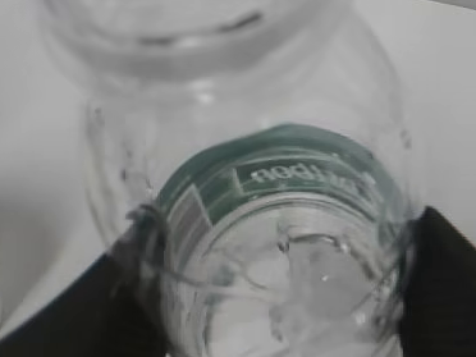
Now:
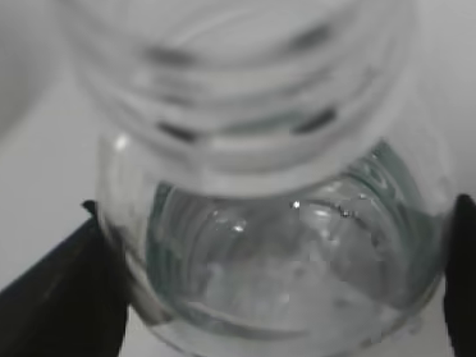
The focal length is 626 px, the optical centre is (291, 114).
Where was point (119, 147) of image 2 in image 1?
hidden
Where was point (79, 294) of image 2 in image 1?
on the gripper
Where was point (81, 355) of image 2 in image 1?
on the gripper
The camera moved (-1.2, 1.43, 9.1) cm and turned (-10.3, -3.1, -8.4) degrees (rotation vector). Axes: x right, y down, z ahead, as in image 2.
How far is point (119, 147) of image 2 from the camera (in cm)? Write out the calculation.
In image 1: hidden, so can't triangulate
Depth ≈ 23.9 cm
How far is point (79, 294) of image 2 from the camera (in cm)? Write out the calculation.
In image 1: it moves with the camera, so can't triangulate
Depth ≈ 9.5 cm
